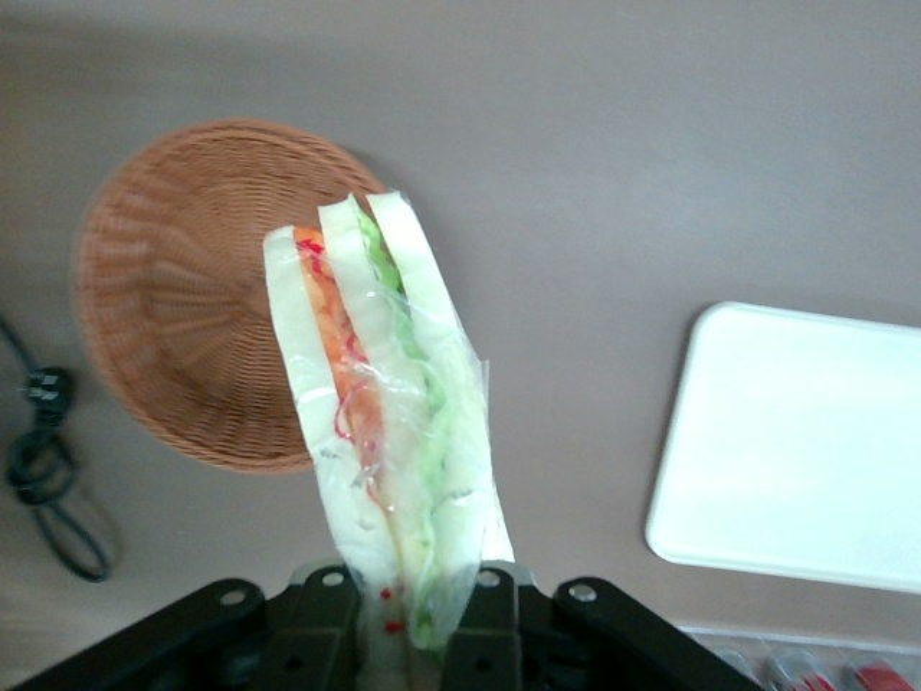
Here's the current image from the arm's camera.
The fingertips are 360 mm off the work surface.
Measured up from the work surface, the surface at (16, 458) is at 15 mm.
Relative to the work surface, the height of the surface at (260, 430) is 22 mm.
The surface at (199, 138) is 49 mm above the work surface.
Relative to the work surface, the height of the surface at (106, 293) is 38 mm.
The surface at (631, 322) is 0 mm above the work surface.
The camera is 507 mm above the work surface.
